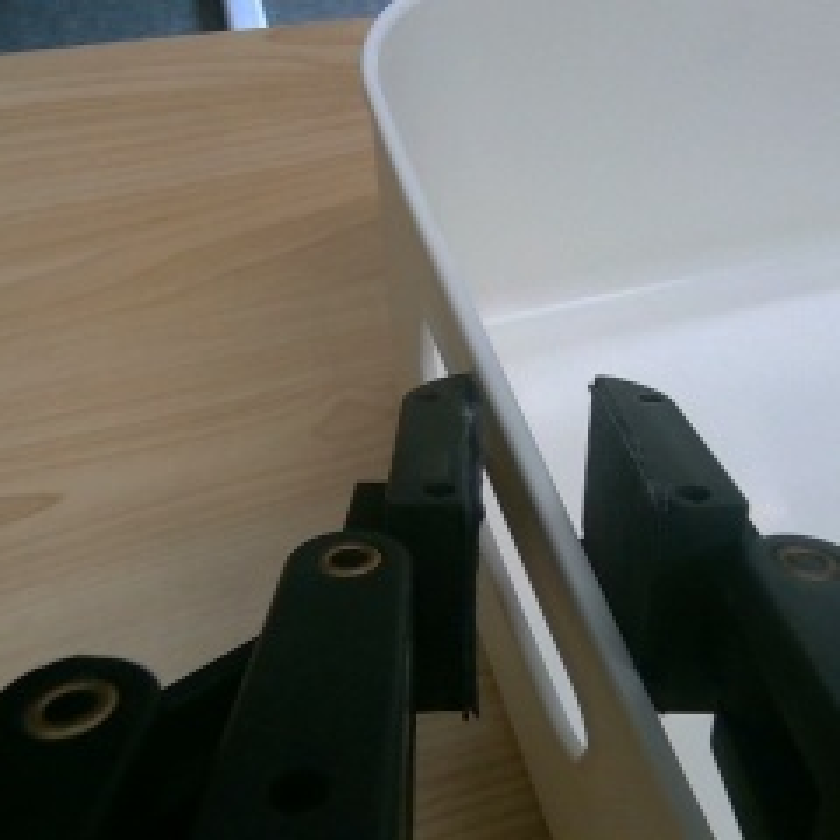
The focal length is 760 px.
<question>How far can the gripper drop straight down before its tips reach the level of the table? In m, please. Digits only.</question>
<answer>0.070</answer>
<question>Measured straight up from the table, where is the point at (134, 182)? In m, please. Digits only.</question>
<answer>0.000</answer>
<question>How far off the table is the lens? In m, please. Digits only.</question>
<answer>0.168</answer>
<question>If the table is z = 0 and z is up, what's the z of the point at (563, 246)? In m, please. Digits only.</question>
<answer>0.021</answer>
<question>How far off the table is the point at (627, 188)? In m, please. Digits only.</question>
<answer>0.035</answer>
